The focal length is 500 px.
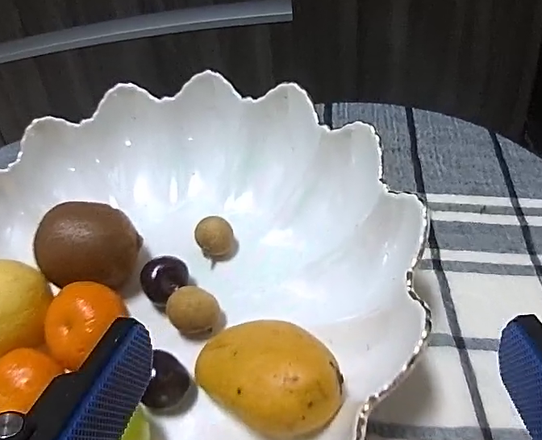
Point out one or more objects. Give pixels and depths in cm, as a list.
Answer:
- mango [271,377]: 18.8 cm
- lemon [3,309]: 22.1 cm
- white scalloped bowl [189,130]: 32.4 cm
- kiwi [85,244]: 25.3 cm
- checked cloth [511,242]: 28.2 cm

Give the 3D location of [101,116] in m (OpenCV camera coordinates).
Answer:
(-0.118, -0.069, 0.323)

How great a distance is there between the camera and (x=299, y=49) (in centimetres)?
75.4

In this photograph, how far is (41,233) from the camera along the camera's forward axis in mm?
256

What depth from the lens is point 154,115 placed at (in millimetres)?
325

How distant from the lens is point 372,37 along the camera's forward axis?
0.735m

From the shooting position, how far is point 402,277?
0.692 ft

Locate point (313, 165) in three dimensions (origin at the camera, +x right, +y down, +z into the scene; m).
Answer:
(0.025, -0.032, 0.288)

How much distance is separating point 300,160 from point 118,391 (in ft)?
0.708

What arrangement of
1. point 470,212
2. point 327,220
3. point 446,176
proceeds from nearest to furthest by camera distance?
point 327,220 < point 470,212 < point 446,176

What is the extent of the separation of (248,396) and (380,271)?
0.290ft

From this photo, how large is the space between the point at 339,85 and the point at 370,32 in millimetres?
109

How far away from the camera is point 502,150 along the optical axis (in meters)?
0.340

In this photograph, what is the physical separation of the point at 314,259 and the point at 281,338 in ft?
0.264

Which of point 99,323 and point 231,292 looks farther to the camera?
point 231,292

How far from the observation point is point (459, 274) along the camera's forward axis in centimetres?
27.3

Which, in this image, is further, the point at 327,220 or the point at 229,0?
the point at 229,0

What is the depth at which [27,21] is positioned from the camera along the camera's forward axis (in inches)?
27.92
